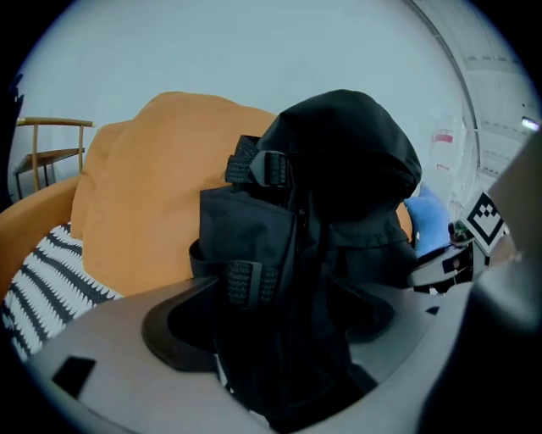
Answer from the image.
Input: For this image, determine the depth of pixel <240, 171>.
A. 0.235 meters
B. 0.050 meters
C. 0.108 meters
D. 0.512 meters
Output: C
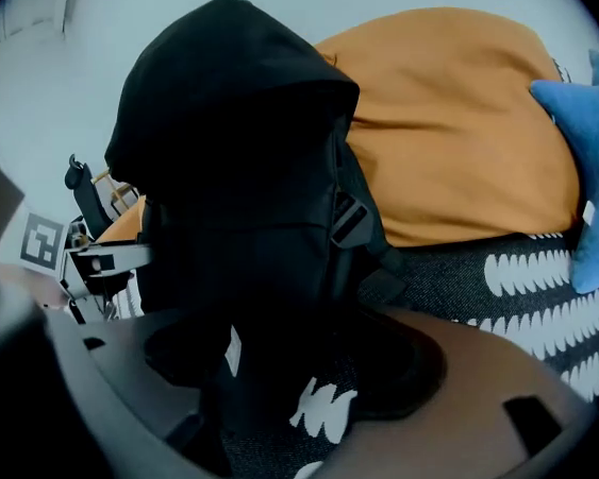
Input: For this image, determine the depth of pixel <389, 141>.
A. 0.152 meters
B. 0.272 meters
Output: A
